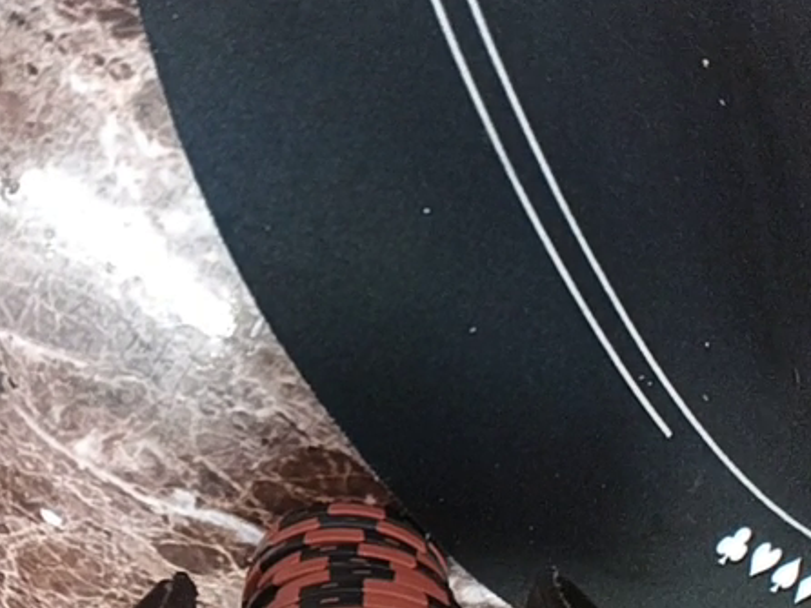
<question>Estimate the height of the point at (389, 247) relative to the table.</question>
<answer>0.0 cm</answer>
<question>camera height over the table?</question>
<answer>9.8 cm</answer>
